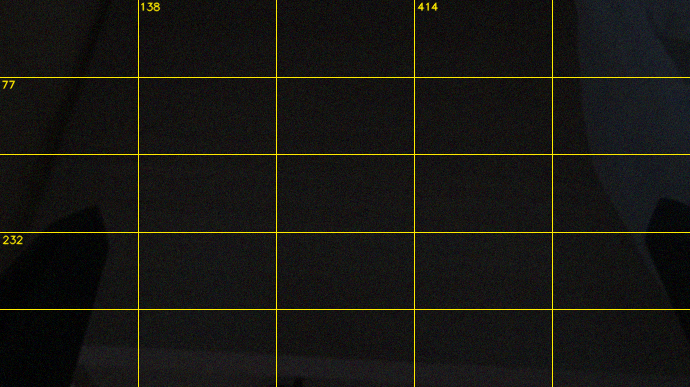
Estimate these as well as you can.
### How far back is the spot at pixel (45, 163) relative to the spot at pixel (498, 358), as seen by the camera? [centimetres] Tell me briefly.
About 9.4 centimeters further away.

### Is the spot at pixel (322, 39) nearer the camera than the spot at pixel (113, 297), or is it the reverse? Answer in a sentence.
I'd say the spot at pixel (113, 297).

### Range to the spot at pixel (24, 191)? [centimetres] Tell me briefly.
Depth: 46.3 centimeters.

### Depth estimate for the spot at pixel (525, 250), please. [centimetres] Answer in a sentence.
It's 44.8 centimeters away.

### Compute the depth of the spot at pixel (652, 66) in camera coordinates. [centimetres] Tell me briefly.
About 39.5 centimeters from the camera.

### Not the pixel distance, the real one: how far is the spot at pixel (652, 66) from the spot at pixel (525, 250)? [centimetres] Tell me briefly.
~12.7 centimeters

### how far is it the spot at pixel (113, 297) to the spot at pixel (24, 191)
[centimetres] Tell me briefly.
11.0 centimeters

